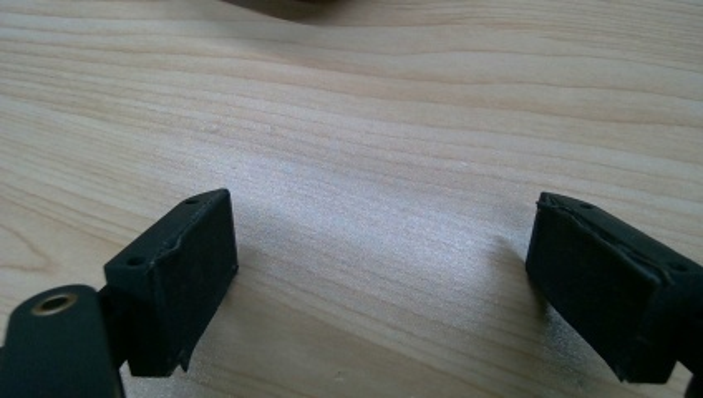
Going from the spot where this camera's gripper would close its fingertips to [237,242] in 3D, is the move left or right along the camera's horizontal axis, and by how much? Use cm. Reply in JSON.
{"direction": "left", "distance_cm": 4.1}

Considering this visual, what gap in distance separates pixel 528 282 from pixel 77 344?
99 mm

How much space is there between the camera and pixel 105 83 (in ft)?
0.430

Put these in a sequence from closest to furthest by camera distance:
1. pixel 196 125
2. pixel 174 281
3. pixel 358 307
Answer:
1. pixel 174 281
2. pixel 358 307
3. pixel 196 125

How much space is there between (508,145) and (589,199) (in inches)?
1.15

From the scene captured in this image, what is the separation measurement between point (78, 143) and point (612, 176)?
0.174m

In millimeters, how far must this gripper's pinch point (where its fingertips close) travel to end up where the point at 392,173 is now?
15

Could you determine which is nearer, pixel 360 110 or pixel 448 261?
pixel 448 261

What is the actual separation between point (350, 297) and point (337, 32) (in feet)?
0.342

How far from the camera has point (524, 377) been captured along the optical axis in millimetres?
87

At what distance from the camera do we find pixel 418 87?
13.0 cm

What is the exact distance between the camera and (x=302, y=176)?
11.3cm

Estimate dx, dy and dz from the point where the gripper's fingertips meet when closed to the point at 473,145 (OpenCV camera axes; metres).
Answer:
(0.031, -0.024, 0.006)

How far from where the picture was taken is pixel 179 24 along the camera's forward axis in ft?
0.479

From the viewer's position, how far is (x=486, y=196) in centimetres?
11.0

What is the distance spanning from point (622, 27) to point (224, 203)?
0.168 m

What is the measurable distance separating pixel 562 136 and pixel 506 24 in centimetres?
5.7

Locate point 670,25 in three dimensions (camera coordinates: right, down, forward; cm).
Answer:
(12.9, -7.0, 14.5)

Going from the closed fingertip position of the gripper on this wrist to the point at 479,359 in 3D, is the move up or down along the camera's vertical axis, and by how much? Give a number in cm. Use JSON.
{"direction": "down", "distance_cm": 3.3}

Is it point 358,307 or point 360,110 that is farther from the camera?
point 360,110

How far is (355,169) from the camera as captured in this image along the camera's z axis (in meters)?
0.114

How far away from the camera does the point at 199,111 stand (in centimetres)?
12.5

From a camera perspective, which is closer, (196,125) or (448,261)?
(448,261)

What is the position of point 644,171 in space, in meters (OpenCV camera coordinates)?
(0.093, -0.009, 0.114)

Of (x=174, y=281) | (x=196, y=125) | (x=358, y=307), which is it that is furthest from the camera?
(x=196, y=125)

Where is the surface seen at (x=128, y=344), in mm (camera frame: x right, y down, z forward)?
(-38, 25, 61)

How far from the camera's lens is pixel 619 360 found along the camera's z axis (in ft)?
0.206
